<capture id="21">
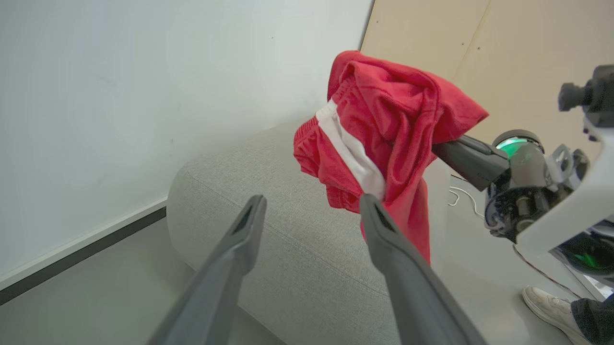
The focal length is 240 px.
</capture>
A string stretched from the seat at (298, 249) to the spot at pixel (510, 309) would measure eight hundred sixty-seven millimetres.
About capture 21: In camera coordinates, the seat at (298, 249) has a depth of three hundred seventy-nine millimetres.
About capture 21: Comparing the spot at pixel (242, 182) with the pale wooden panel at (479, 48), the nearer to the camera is the spot at pixel (242, 182).
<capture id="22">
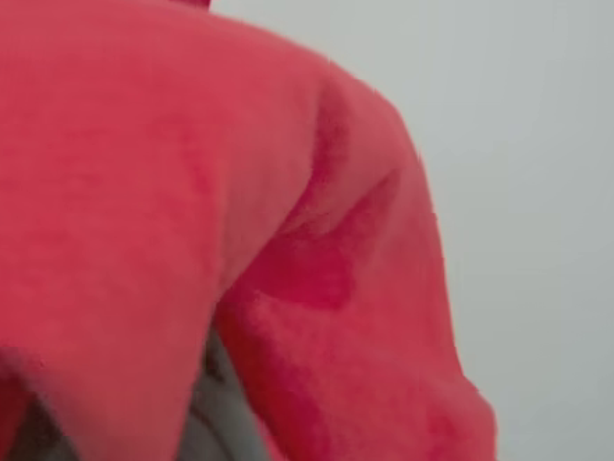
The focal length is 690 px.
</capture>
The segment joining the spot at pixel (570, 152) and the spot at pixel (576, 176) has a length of nineteen millimetres.
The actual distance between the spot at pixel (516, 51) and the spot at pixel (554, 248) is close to one hundred sixty-one millimetres.
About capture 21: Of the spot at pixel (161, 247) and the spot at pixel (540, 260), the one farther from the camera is the spot at pixel (540, 260).
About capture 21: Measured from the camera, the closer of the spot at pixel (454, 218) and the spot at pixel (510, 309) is the spot at pixel (510, 309).
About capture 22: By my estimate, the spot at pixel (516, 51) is five hundred sixty-six millimetres from the camera.
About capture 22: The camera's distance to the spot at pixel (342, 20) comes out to six hundred nine millimetres.
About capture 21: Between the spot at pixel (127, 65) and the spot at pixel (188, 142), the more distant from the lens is the spot at pixel (188, 142).
